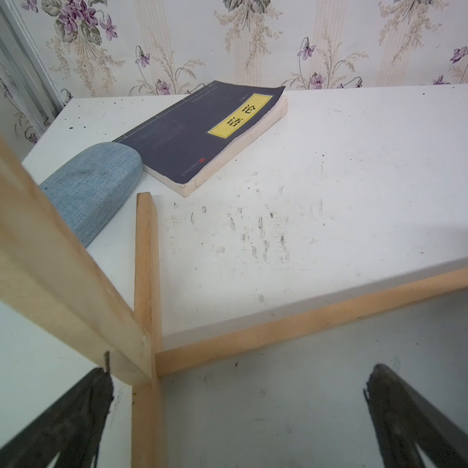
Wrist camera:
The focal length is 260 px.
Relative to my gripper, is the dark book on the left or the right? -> Left, as far as I can tell.
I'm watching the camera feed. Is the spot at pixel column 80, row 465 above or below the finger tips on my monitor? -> In the picture, the spot at pixel column 80, row 465 is below the finger tips.
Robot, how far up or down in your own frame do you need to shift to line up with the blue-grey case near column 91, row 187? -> Nudge it 1.4 centimeters up.
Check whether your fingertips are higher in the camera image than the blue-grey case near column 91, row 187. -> No.
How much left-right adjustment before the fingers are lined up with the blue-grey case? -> Estimate: 13.2 centimeters to the left.
